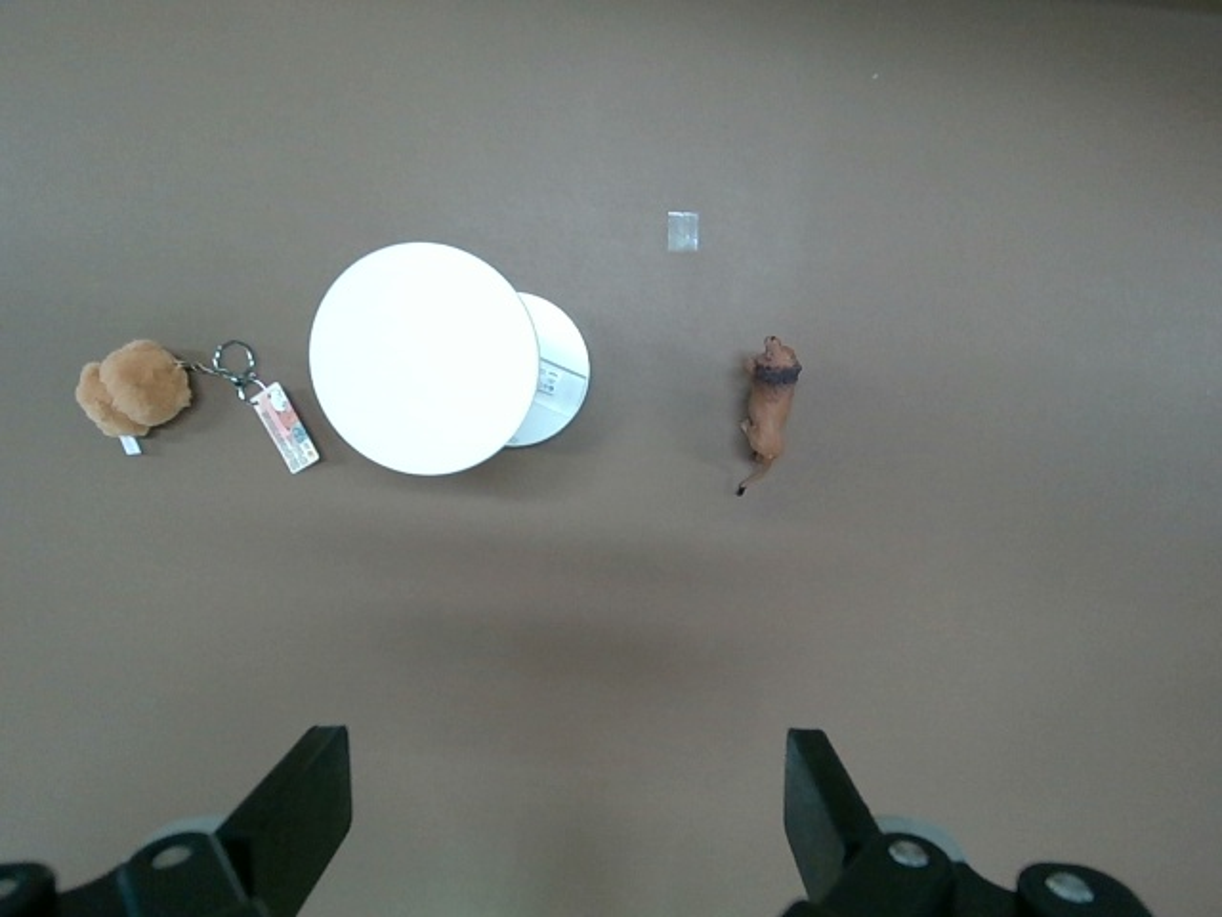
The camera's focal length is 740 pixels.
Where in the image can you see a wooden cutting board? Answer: I can't answer that: there isn't a wooden cutting board in the photo.
Where in the image can you see a disc? Answer: [424, 360]
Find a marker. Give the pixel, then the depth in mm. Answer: No marker in view, so I can't say.
